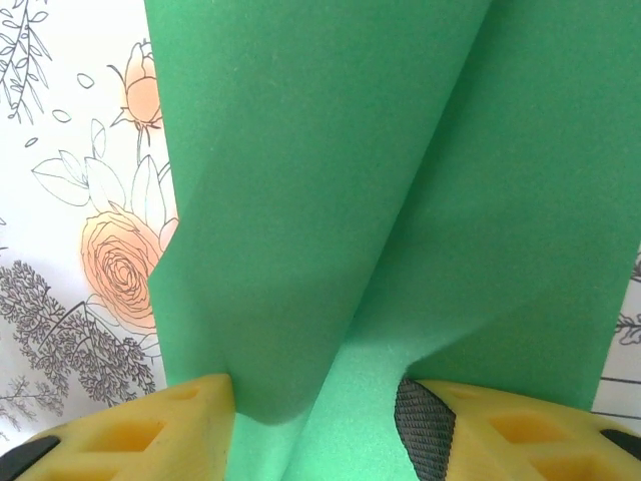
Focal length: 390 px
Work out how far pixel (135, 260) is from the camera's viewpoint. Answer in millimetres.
The camera is 115 mm from pixel (135, 260).

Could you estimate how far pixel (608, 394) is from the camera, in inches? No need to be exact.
It's roughly 3 in from the lens.

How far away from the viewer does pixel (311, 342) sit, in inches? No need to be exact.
I'd estimate 3 in.

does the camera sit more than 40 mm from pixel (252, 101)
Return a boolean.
true

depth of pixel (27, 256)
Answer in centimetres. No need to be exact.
Maybe 14 cm.

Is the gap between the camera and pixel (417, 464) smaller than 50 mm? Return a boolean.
false

